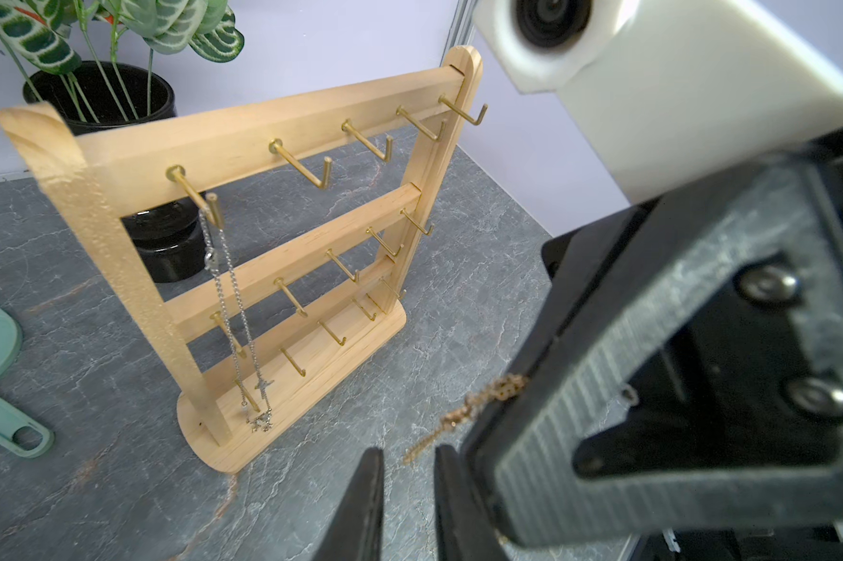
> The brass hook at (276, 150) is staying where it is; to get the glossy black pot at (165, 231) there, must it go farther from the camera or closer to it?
closer
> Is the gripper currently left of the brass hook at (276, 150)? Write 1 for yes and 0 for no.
0
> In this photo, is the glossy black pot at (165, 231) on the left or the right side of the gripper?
left
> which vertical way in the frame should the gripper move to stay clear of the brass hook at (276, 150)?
down
